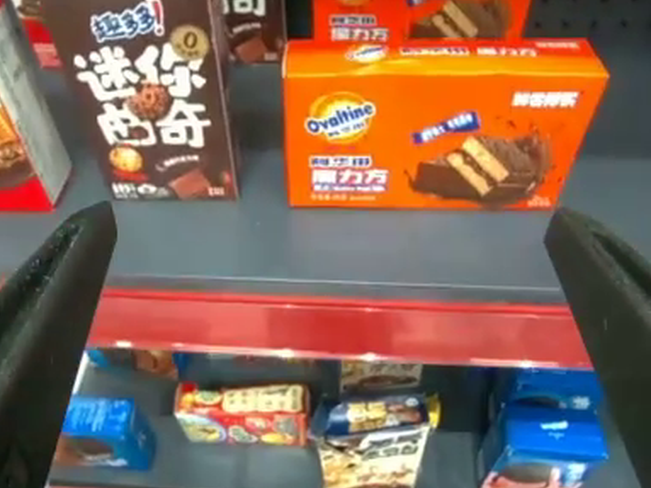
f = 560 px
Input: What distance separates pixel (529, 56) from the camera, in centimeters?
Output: about 30.9 centimeters
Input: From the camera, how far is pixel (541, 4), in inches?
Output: about 19.5 inches
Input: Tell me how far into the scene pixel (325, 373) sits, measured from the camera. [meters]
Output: about 0.732 meters
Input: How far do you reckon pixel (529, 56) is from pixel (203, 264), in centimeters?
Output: about 22.0 centimeters
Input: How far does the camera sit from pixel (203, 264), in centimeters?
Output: about 34.1 centimeters
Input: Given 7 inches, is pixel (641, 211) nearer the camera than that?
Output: no
